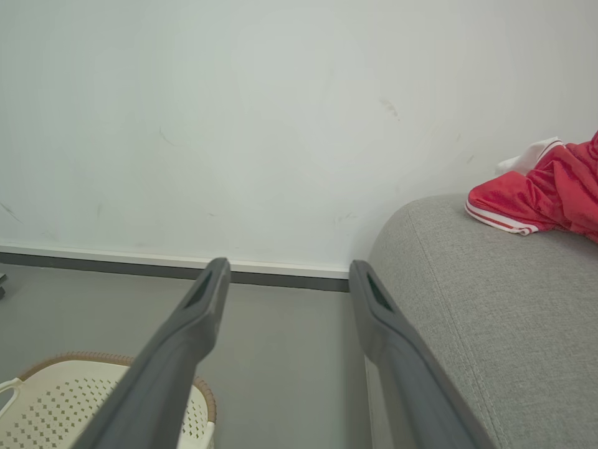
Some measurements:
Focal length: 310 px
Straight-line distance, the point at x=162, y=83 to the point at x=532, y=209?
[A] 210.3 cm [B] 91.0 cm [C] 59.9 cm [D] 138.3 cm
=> [C]
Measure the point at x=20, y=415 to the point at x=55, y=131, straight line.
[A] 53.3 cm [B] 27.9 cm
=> [A]
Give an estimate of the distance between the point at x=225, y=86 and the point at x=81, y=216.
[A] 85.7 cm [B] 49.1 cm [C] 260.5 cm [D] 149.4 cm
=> [B]
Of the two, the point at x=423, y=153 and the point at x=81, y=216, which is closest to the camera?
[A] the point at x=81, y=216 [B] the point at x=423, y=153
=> [B]
